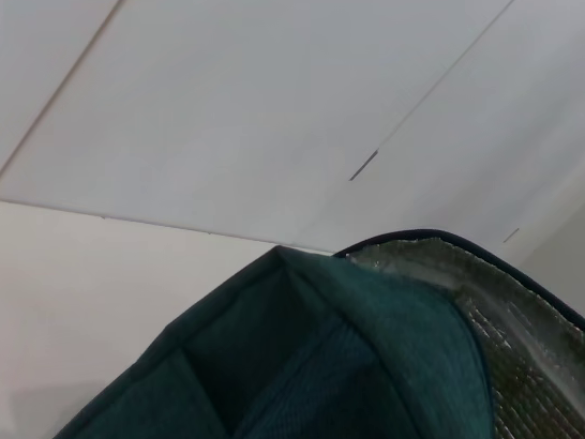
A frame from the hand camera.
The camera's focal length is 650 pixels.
### The surface at (x=0, y=148) and the surface at (x=522, y=185): which one is nearer to the camera?
A: the surface at (x=0, y=148)
B: the surface at (x=522, y=185)
A

### What's the camera depth reading for the surface at (x=179, y=5)?
A: 29.2 inches
B: 15.7 inches
C: 8.4 inches
B

### Which lies at a shorter distance from the camera: the surface at (x=573, y=177) or the surface at (x=350, y=6)?
A: the surface at (x=573, y=177)
B: the surface at (x=350, y=6)
B

